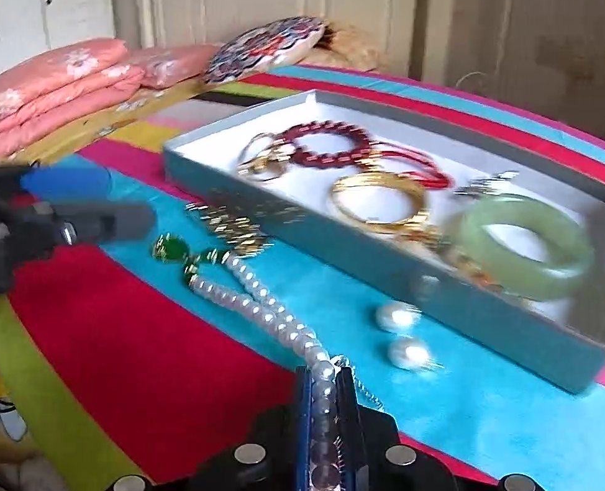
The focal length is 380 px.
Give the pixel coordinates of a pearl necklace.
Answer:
(266,302)

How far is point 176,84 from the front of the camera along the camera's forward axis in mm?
1269

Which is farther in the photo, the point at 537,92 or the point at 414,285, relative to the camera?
the point at 537,92

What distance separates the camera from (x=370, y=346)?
155 millimetres

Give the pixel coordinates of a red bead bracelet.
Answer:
(328, 145)

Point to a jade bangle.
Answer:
[527, 246]

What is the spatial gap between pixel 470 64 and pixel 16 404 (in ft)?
4.088

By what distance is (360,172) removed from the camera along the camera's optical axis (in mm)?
272

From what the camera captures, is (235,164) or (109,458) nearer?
(109,458)

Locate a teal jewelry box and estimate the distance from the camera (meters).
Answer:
[378, 256], 0.167 meters

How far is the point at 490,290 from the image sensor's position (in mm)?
135

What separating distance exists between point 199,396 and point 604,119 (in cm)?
122.1

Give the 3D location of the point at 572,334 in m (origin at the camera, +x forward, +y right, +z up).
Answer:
(0.114, 0.100, -0.031)

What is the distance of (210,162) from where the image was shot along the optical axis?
29.1cm

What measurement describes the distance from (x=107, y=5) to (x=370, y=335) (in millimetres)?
2541

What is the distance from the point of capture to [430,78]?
107.6 cm

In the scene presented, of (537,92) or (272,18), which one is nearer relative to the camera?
(537,92)

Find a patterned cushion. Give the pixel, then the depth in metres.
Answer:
[266, 48], 0.896 metres

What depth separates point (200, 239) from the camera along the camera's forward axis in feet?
0.718

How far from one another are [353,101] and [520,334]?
266 mm

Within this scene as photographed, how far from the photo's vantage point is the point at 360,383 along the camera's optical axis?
0.139m

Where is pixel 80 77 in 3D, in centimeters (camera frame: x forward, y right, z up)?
(104.8, -74.4, 58.3)

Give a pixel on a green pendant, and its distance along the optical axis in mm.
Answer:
(170, 249), 209 mm
